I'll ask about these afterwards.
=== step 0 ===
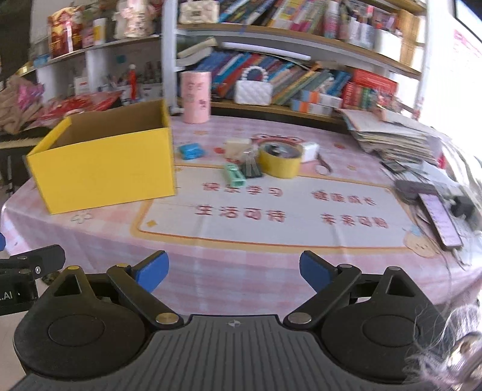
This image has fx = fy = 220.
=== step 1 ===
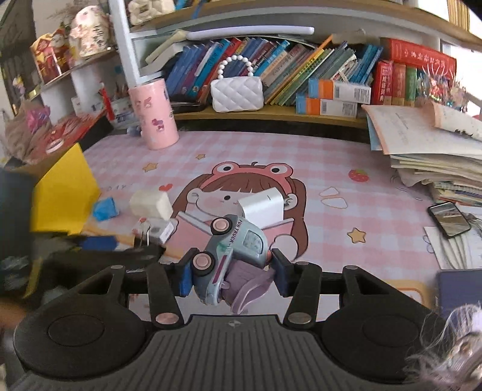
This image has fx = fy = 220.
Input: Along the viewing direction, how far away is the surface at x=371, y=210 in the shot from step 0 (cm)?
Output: 36.6 centimeters
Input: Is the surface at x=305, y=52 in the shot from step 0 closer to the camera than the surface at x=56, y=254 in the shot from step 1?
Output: No
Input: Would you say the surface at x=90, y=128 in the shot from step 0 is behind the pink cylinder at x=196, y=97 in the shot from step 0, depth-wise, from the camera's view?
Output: No
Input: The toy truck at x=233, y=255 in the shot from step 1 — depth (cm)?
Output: 12.2 centimeters
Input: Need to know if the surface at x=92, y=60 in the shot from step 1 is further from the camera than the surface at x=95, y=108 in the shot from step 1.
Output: No
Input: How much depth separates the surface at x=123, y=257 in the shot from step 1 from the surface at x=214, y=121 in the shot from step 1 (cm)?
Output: 42.4 centimeters
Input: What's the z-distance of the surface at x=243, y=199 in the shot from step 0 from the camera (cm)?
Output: 36.5 centimeters
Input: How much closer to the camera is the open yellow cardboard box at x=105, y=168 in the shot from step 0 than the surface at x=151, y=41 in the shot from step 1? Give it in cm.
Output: 26.4 centimeters
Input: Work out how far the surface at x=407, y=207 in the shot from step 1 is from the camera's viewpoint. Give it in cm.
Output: 26.6 centimeters
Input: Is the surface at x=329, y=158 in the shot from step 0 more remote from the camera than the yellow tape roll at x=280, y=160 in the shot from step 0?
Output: Yes
